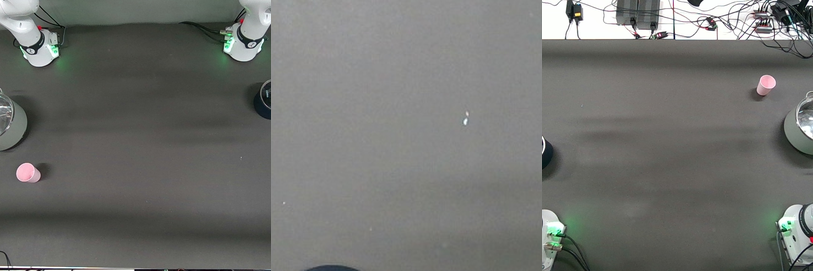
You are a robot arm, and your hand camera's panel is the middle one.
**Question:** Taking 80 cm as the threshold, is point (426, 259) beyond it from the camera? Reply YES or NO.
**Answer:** NO.

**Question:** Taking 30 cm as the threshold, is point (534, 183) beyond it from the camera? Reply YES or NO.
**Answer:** YES.

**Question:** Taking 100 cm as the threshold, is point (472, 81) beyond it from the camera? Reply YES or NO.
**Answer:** NO.

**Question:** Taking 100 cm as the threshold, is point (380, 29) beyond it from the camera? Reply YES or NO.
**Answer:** NO.

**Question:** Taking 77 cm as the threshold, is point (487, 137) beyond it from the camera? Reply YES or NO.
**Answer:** NO.

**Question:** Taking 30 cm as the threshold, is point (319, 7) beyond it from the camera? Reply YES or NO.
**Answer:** YES.

